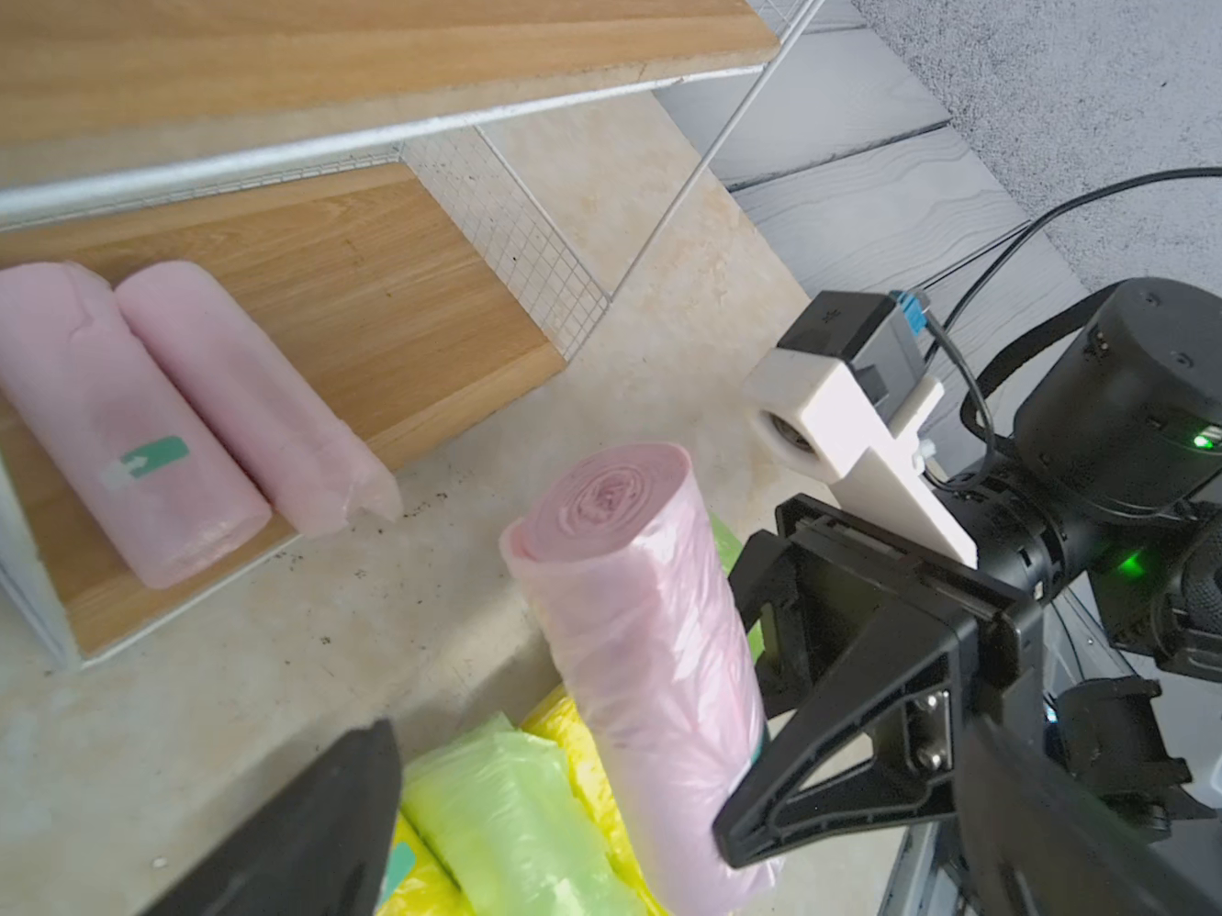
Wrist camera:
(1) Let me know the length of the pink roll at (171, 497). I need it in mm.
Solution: 135
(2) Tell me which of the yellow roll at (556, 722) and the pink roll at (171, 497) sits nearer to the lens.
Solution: pink roll
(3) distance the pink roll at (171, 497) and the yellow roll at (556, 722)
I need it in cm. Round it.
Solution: 19
